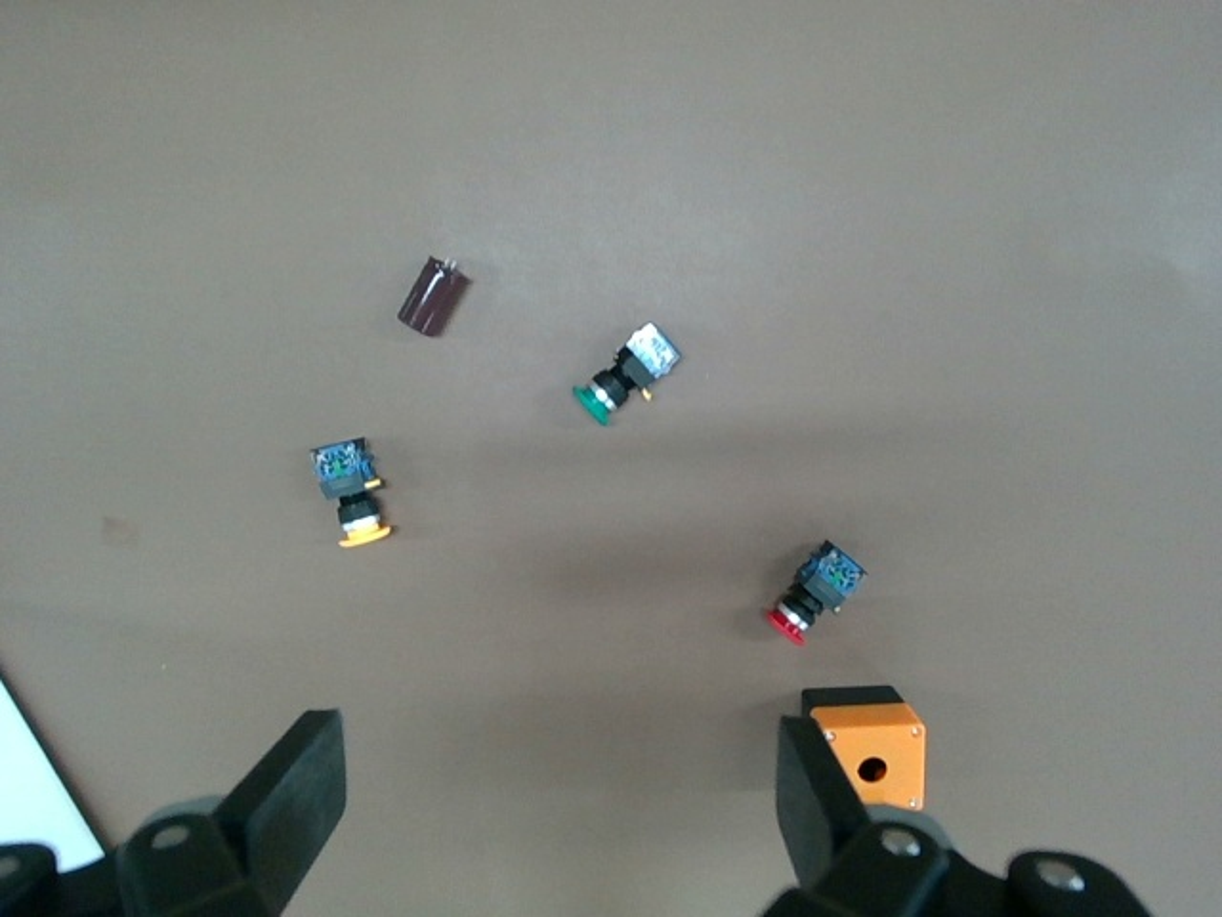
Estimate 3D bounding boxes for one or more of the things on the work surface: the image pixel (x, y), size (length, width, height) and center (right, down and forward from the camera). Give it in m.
dark brown cylinder: [428, 306]; [0.055, 0.032, 0.025]; [-0.128, -0.118, 0.540] m

